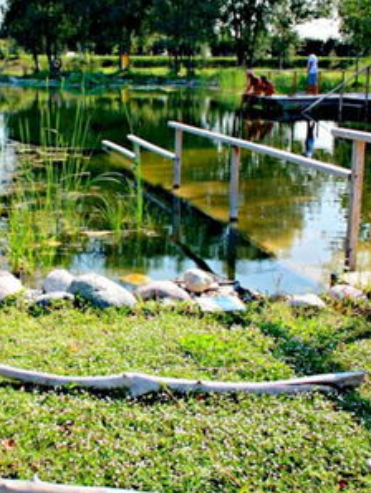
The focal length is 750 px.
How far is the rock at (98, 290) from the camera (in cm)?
436.3
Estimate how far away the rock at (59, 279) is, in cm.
477.0
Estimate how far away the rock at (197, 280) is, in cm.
492.2
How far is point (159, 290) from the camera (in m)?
4.611
